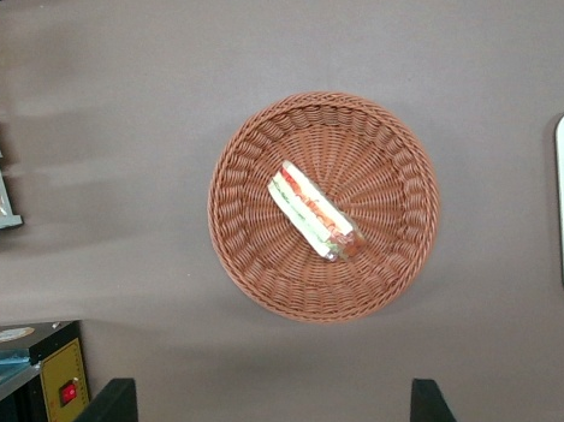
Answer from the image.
> How much distance separates the camera from the basket at pixel x=243, y=200?
[A] 640 millimeters
[B] 1004 millimeters
A
> Let me know the depth of the sandwich at pixel x=312, y=211.
[A] 974 millimeters
[B] 566 millimeters
B
> What's the camera depth reading for the point at x=137, y=174?
[A] 665 millimeters
[B] 184 millimeters
[C] 350 millimeters
[D] 1264 millimeters
A
> What is the depth value of the point at x=364, y=411?
[A] 332 millimeters
[B] 660 millimeters
[C] 468 millimeters
B
> what depth is the point at x=128, y=203 at
[A] 669 millimeters
[B] 1420 millimeters
A
